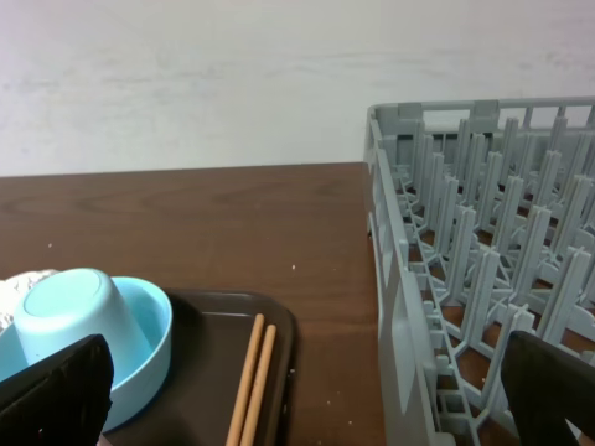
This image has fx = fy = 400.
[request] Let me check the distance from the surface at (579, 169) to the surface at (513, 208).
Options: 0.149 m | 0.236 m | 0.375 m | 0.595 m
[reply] 0.236 m
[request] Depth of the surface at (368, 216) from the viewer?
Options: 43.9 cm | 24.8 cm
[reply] 43.9 cm
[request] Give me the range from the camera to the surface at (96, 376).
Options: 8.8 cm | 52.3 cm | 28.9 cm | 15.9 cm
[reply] 8.8 cm
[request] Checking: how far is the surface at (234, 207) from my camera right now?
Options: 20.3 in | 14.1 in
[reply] 20.3 in
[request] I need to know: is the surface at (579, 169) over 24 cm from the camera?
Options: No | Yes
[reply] Yes
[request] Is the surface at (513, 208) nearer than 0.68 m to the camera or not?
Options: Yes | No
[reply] Yes
